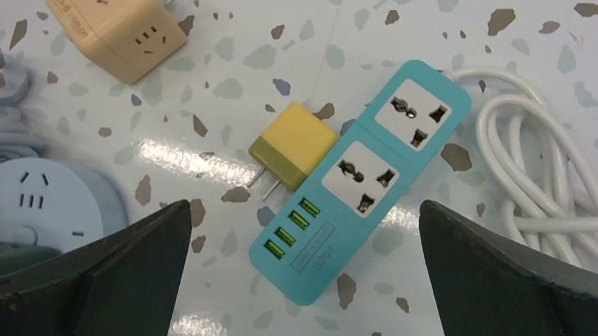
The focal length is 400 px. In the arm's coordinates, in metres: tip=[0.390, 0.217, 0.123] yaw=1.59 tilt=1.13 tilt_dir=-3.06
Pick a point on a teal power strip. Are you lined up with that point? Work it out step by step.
Teal power strip: pixel (305, 247)
Spot straight below the gripper: (322, 229)
Gap right in the picture ≈ -0.009 m
Gap up in the picture ≈ -0.010 m
Picture right, in the arm's axes = (cos(yaw), sin(yaw)) = (cos(1.59), sin(1.59)) = (-0.019, 1.000)
Picture up, in the arm's axes = (-sin(yaw), cos(yaw)) = (-1.000, -0.019)
Move = gap right · picture right + gap up · picture up = -0.009 · (-0.019, 1.000) + (-0.010) · (-1.000, -0.019) = (0.010, -0.009) m
Target = tip + move = (0.390, 0.217) + (0.010, -0.009) = (0.400, 0.208) m
Length of the move = √(0.010² + (-0.009)²) = 0.013 m
Lined up (within 0.02 m)? 0.013 < 0.02, so yes
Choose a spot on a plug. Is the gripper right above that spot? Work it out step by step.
Plug: pixel (111, 12)
Spot straight below the gripper: (322, 229)
Gap right in the picture ≈ -0.125 m
Gap up in the picture ≈ 0.127 m
Picture right, in the arm's axes = (cos(yaw), sin(yaw)) = (cos(1.59), sin(1.59)) = (-0.019, 1.000)
Picture up, in the arm's axes = (-sin(yaw), cos(yaw)) = (-1.000, -0.019)
Move = gap right · picture right + gap up · picture up = -0.125 · (-0.019, 1.000) + 0.127 · (-1.000, -0.019) = (-0.125, -0.127) m
Target = tip + move = (0.390, 0.217) + (-0.125, -0.127) = (0.265, 0.090) m
Length of the move = √((-0.125)² + (-0.127)²) = 0.178 m
Lined up (within 0.02 m)? 0.178 ≥ 0.02, so no
